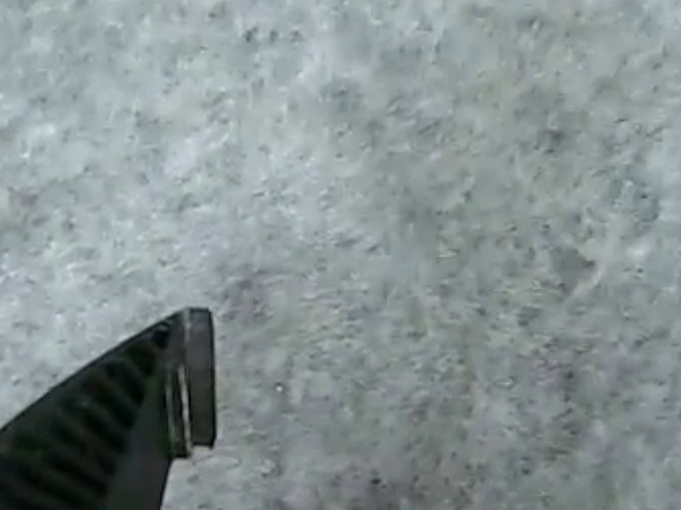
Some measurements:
<question>how about point <163, 288>, is it farther than 20 cm from the camera
(Y/N)</question>
<answer>N</answer>
<question>Between point <671, 288> and point <39, 114>, what's the distance, in cm?</question>
<answer>Approx. 12.5 cm</answer>
<question>Report the depth value at point <39, 114>. (in cm)</question>
<answer>Approx. 13.5 cm</answer>
<question>Which one is deeper in the image, point <461, 219> or point <185, 336>?</question>
<answer>Point <461, 219></answer>
<question>Which one's nearer, point <671, 288> or point <148, 403>?</question>
<answer>Point <148, 403></answer>
